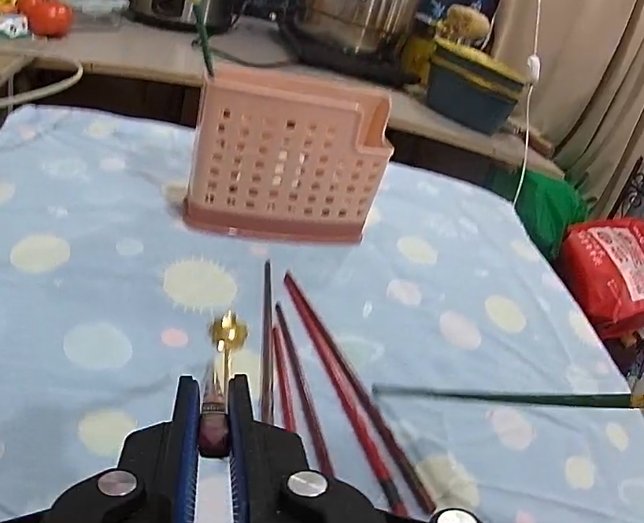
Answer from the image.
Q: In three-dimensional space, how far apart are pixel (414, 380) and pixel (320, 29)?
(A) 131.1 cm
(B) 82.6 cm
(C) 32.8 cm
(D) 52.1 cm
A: (B) 82.6 cm
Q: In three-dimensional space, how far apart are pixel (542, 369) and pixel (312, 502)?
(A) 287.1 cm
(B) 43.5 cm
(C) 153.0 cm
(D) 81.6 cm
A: (B) 43.5 cm
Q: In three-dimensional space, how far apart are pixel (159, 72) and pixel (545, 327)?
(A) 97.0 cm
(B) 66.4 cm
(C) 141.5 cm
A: (B) 66.4 cm
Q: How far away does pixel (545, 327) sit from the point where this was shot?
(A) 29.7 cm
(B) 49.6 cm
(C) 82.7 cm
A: (B) 49.6 cm
